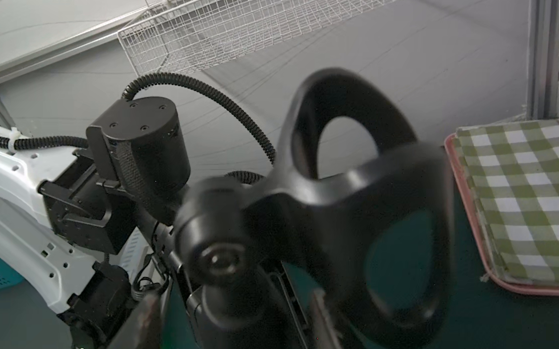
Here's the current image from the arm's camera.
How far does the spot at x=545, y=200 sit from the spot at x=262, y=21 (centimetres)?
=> Around 48.9 centimetres.
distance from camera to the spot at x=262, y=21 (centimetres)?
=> 56.2 centimetres or so.
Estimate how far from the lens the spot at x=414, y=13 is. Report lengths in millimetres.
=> The depth is 584 millimetres.
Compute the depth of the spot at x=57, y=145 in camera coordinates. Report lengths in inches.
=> Its depth is about 11.9 inches.
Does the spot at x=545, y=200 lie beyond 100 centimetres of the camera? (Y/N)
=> N
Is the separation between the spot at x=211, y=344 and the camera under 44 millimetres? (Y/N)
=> N
